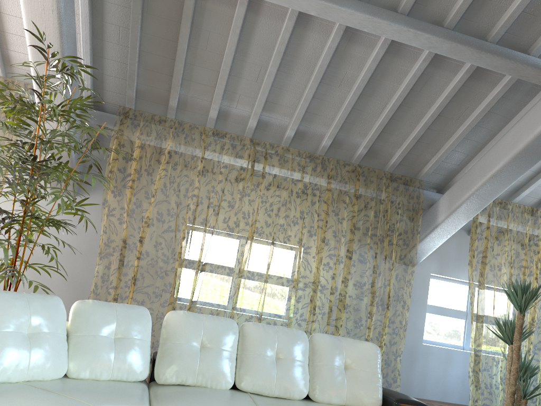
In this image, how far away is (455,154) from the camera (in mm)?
5283

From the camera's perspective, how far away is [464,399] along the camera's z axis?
20.2 feet

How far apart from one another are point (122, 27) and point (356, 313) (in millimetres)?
8105

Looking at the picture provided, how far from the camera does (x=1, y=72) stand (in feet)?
15.2

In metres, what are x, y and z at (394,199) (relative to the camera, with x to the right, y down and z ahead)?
(2.86, -0.08, 10.82)

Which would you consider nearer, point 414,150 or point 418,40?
point 418,40

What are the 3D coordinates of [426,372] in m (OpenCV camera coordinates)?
(2.03, 2.21, 6.09)

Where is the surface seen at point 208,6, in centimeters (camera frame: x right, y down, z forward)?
(-52, -168, 399)

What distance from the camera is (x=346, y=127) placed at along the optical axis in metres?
5.05

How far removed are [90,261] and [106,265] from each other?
216 inches

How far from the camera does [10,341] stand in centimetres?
223

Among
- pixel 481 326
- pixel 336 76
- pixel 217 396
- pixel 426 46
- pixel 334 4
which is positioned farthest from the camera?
pixel 481 326

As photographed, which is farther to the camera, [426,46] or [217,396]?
[426,46]

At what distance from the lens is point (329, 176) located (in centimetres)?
1541

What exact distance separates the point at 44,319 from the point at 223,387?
1.07 m

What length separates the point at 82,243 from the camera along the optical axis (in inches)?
211

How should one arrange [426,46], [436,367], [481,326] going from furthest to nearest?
1. [481,326]
2. [436,367]
3. [426,46]

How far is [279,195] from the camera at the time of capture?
11.1 metres

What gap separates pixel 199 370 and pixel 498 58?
3.42 meters

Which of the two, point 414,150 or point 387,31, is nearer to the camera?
point 387,31

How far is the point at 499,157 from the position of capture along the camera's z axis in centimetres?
460

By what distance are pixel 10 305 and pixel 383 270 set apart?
358 inches

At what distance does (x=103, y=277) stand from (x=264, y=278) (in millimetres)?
3592
